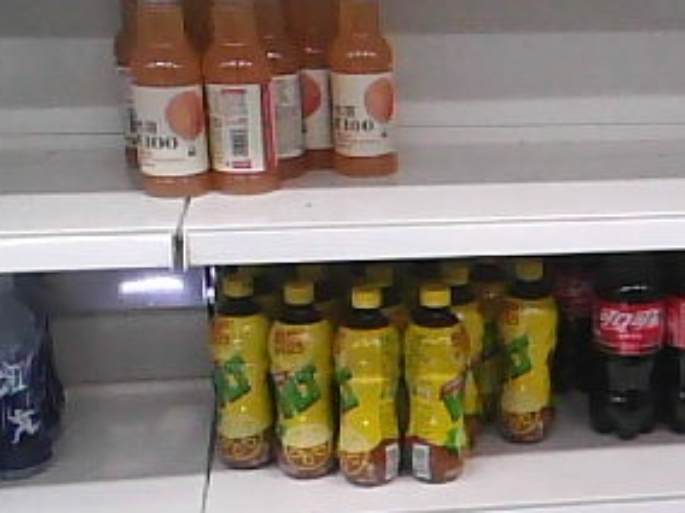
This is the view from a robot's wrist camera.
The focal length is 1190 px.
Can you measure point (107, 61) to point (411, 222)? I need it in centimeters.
47

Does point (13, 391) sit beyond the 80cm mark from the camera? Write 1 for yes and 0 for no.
1

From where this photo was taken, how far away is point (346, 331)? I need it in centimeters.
118

